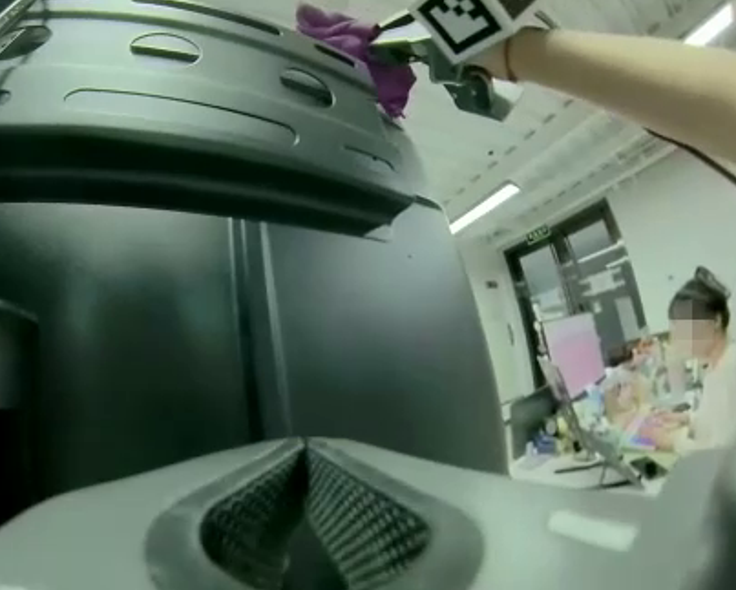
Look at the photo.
(1) how far away is the spot at column 46, row 274 from the spot at column 515, row 311
(in cm) Round it.
Solution: 495 centimeters
(2) What's the range from the camera to the spot at column 283, row 139 (cm)? Round it.
Solution: 9 centimeters
(3) How far away from the viewer does the spot at column 515, row 311 sit (cm)? Round it.
Solution: 434 centimeters
(4) What depth would a depth sensor at the camera report for the spot at column 143, row 201 (cm)? Round it.
Solution: 7 centimeters
(5) Say whether the spot at column 46, row 274 is located less than 3 centimeters from the camera that shot this. (yes/no)
Solution: no
(6) In this picture, how far from the camera is the spot at column 203, row 295 (cm)? Round it.
Solution: 14 centimeters
(7) Estimate how far from the lens the spot at column 426, row 214 is. (in cm) Round it.
Solution: 32 centimeters
